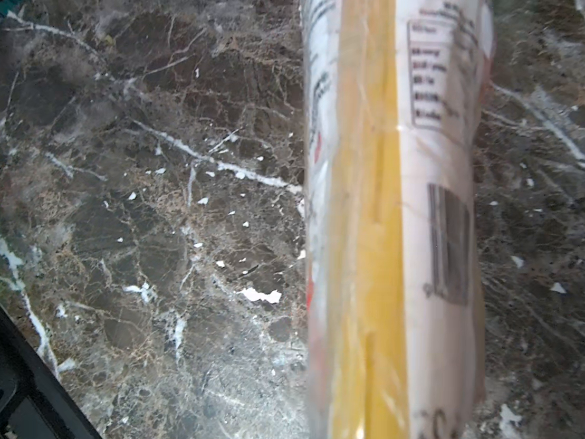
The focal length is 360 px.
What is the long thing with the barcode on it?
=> It is a plastic-wrapped pack with white printed areas and something yellow showing through a clear strip.
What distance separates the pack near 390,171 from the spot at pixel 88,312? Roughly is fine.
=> From the pack near 390,171 to the spot at pixel 88,312 it is 0.32m.
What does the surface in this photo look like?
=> It is a dark brownish-grey, marble-patterned surface with white veins and specks.
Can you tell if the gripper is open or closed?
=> No, only a black part is visible at the lower left corner, so it isn't possible to tell whether the gripper is open or closed.
